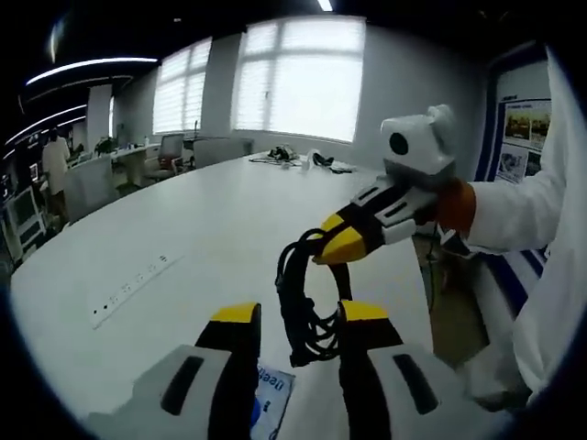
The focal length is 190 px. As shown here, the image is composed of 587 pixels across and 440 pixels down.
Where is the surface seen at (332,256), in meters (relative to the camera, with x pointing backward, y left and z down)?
(-0.166, -0.029, 0.033)

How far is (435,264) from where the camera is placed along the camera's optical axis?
5.294 feet

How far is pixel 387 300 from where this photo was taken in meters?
0.347

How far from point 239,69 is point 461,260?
373.3 centimetres

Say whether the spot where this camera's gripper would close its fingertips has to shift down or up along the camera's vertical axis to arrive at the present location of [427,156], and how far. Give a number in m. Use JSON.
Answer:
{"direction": "up", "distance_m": 0.106}

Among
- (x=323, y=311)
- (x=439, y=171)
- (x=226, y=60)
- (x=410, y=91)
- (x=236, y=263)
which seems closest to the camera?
(x=439, y=171)

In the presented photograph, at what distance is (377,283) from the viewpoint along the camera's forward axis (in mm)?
391

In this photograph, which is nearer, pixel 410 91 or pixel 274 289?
pixel 274 289

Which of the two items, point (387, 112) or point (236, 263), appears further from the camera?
point (387, 112)

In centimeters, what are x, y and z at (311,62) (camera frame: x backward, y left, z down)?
(-180.9, -14.7, -190.9)

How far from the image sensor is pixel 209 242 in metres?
0.456

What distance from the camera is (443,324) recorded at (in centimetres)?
104.0

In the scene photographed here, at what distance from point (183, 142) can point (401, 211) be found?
3.063 m

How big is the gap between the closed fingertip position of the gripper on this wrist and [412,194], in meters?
0.144

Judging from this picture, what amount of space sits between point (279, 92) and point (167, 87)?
2658mm

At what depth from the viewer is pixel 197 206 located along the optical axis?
625 mm

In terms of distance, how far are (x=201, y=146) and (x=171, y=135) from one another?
159.7cm

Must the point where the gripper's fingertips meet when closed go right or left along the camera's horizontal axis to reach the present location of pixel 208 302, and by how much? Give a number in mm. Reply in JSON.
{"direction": "left", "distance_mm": 162}

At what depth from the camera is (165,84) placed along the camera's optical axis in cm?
252.0

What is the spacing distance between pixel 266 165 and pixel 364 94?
4.874 feet

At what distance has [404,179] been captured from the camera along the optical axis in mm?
184

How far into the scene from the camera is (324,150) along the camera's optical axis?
2.205m

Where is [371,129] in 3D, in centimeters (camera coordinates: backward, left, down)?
(-191.0, -81.7, -99.6)

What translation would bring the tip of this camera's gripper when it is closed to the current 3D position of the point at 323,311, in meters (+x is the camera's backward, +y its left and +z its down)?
(-0.195, -0.046, 0.118)

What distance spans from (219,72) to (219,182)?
2.548m

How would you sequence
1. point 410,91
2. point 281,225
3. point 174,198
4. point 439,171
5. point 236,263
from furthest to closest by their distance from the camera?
point 410,91
point 174,198
point 281,225
point 236,263
point 439,171

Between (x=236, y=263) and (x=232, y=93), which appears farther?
(x=232, y=93)
